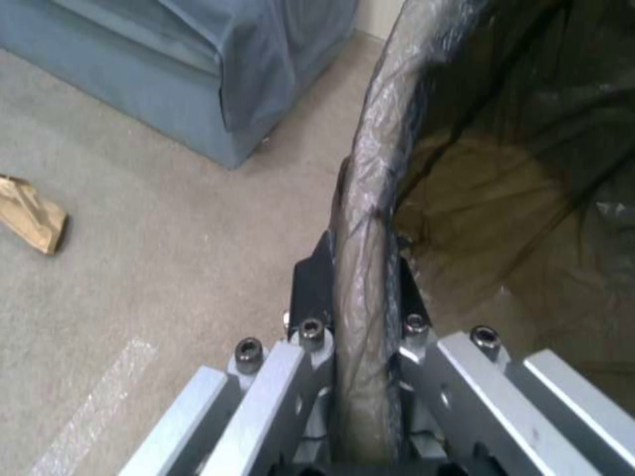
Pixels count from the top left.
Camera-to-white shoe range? I don't see a white shoe.
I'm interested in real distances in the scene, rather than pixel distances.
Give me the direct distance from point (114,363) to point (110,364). Just about 0.2 in.
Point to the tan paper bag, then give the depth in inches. (29,215), 21.5 in
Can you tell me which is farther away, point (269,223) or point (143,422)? Point (269,223), I'd say.
